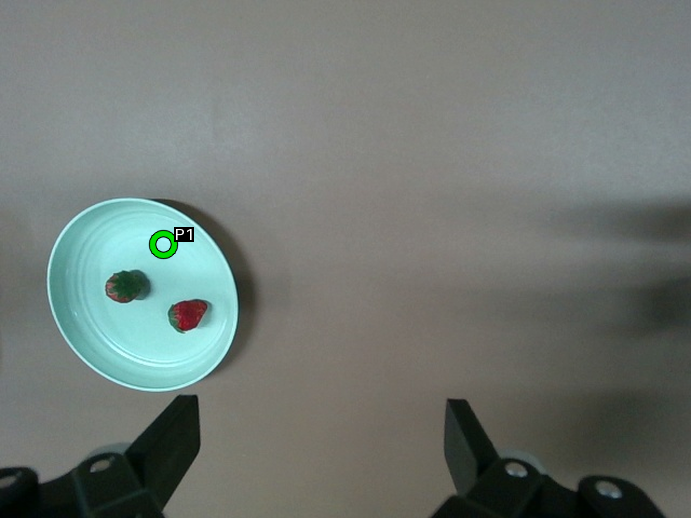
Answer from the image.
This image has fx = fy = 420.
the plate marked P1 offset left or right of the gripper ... left 17.4 cm
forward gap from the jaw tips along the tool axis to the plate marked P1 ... 25.6 cm
